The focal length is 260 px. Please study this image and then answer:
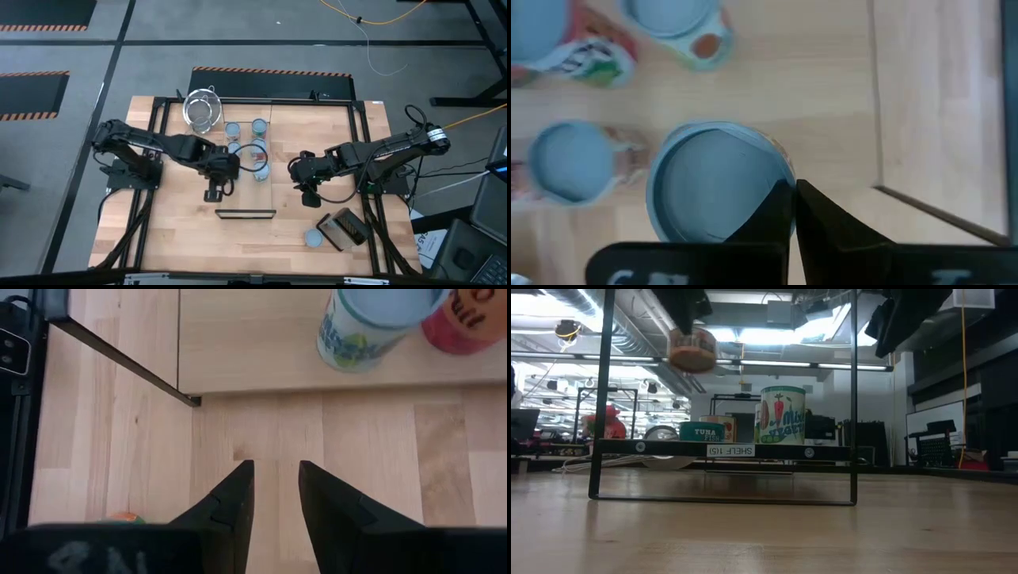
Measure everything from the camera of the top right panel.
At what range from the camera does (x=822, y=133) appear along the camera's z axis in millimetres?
243

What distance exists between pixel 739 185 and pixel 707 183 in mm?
15

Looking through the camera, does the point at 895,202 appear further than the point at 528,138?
Yes

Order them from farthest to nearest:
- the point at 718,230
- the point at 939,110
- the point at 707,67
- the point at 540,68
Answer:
the point at 939,110
the point at 707,67
the point at 540,68
the point at 718,230

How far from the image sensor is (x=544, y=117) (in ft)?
0.796

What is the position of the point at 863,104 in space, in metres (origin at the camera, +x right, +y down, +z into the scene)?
(0.091, -0.039, 0.243)

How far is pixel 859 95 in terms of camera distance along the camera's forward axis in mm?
243

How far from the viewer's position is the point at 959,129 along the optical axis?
0.290 metres

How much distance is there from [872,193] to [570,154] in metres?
0.292

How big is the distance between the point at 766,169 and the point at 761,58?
16.0 centimetres

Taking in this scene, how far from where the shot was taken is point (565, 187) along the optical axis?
19.5 cm

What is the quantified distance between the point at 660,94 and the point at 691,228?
16.9cm

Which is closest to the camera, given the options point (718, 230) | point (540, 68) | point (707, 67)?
point (718, 230)

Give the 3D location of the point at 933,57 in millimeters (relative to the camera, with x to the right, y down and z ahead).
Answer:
(189, -100, 288)

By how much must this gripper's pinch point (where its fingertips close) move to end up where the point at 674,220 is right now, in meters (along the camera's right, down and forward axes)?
(-0.052, 0.015, 0.005)

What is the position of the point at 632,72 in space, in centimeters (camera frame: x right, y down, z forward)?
(-12.6, -6.8, 23.8)

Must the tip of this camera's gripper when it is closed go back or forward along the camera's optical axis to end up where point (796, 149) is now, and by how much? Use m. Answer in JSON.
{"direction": "forward", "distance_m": 0.134}

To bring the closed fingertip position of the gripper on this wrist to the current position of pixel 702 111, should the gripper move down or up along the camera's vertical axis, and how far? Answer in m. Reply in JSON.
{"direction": "up", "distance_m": 0.051}

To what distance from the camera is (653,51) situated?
0.243 m

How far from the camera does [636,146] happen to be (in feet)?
0.743

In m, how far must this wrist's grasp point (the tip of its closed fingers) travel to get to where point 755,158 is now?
0.020

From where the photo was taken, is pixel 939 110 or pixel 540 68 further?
pixel 939 110

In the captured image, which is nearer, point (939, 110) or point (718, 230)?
point (718, 230)

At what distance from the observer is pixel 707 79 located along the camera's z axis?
0.797 ft

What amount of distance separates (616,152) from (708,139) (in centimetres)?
12.0

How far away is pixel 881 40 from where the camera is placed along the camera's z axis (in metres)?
0.243
